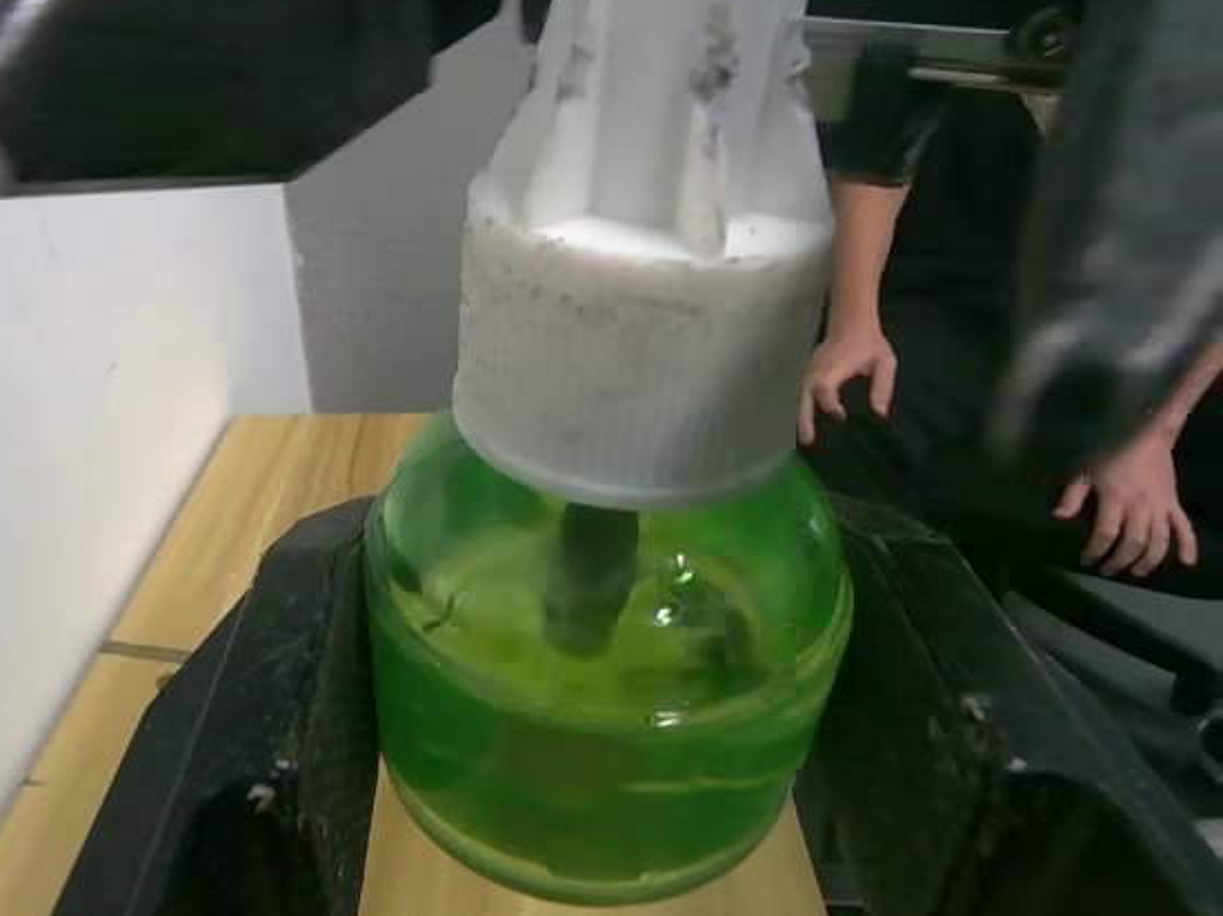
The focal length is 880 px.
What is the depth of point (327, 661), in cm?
6.4
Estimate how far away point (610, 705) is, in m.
0.06
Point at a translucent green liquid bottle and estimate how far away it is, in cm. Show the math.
Pixel: (603, 681)
Edge pixels: (375, 643), (823, 697)
Apparent size = sqrt((823 - 375)**2 + (697 - 643)**2) = 451 px
True size ~ 3.5 cm
Depth = focal length * true size / apparent size = 880 * 3.5 / 451 = 6.8 cm
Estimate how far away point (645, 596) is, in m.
0.06
